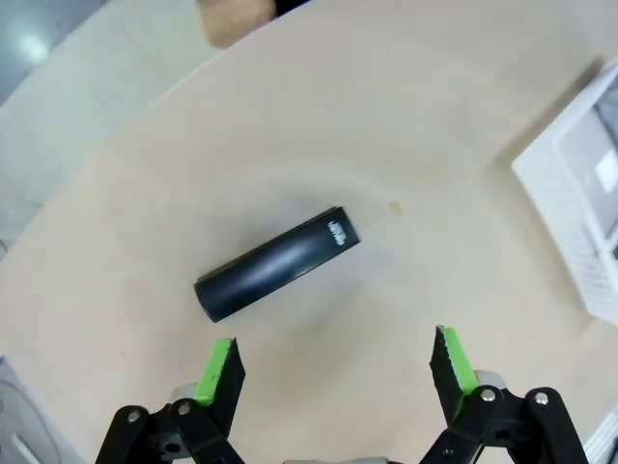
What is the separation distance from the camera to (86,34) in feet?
3.469

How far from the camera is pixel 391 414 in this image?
26.6 cm

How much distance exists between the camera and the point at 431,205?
0.272 meters

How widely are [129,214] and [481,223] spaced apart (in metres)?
0.290

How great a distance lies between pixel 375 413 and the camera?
265 mm

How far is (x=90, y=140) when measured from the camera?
43.08 inches

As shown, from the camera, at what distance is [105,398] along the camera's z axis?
9.61 inches

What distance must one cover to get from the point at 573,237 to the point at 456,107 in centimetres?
15.7

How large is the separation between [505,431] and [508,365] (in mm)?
233

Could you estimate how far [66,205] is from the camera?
0.804ft

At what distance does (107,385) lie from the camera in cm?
24.5

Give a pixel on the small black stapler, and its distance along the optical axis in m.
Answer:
[275,266], 0.212 m

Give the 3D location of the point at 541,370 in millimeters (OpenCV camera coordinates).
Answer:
(233, 134, 281)

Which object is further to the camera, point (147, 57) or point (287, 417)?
point (147, 57)

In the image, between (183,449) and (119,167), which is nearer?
(183,449)

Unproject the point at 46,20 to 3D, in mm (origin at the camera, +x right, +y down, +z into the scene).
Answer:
(-1170, -963, 1011)

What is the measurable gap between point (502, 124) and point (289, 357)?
0.279 m

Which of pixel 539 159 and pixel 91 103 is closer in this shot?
pixel 539 159
